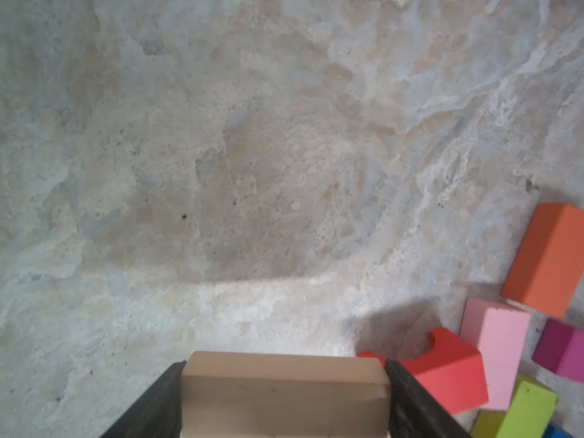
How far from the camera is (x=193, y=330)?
0.469ft

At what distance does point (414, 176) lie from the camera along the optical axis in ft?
0.492

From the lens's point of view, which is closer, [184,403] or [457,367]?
[184,403]

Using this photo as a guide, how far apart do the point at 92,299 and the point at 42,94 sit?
0.348 ft

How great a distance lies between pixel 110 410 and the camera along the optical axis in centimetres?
14.1

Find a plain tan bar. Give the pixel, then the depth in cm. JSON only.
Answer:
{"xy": [284, 394], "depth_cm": 7.5}

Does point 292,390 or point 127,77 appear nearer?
point 292,390

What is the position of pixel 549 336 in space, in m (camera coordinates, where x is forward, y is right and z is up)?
(0.161, 0.165, -0.071)

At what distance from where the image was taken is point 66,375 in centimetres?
13.7

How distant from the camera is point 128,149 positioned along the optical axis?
0.133m

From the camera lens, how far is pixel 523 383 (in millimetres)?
151

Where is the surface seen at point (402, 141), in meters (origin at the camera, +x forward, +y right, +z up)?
(0.148, 0.064, 0.041)

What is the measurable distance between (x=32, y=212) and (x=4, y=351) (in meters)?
0.079

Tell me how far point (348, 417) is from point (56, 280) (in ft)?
0.541

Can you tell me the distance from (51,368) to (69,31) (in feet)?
0.574

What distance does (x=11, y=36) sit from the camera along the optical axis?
125mm

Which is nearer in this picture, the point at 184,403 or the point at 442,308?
the point at 184,403

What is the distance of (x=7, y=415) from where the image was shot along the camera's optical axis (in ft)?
0.443
